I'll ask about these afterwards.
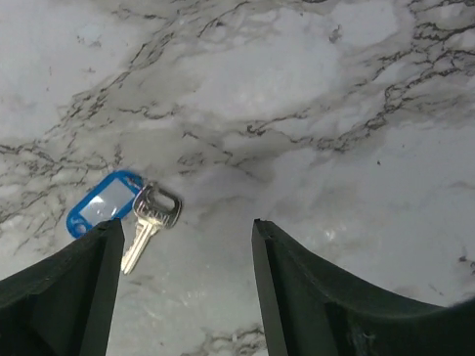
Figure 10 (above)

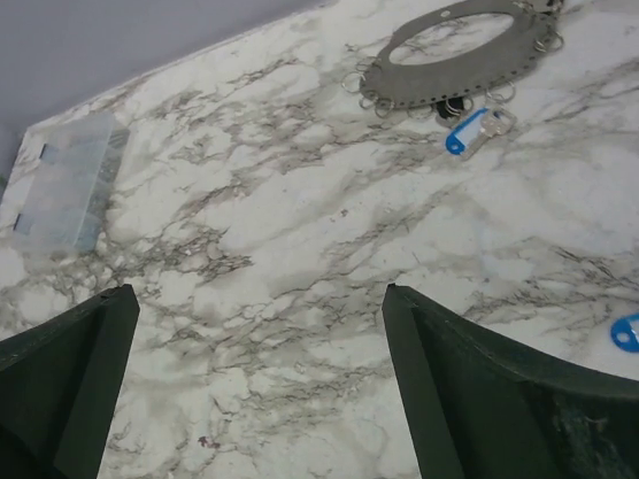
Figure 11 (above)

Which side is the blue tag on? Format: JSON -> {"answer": "right"}
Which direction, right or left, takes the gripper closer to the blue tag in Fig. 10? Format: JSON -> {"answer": "left"}
